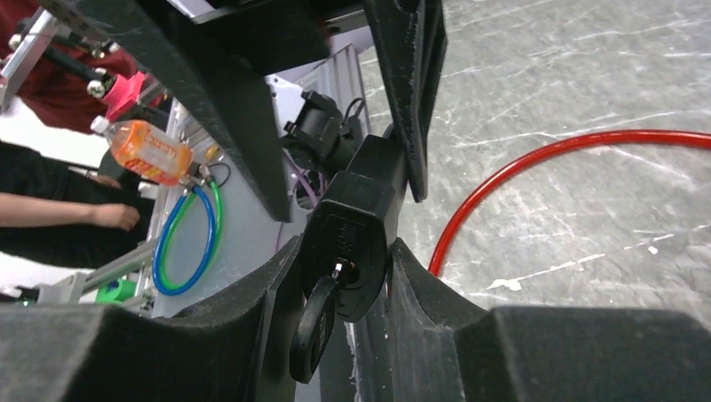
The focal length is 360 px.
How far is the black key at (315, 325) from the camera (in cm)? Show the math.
Physical size ~ 3.0 cm
Edges: (295, 380), (333, 279)
Size in pixels = sqrt((333 - 295)**2 + (380 - 279)**2) = 108 px
Depth = focal length * physical size / size in pixels = 360 * 3.0 / 108 = 10.0 cm
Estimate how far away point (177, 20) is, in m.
0.126
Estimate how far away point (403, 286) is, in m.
0.093
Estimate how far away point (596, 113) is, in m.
0.414
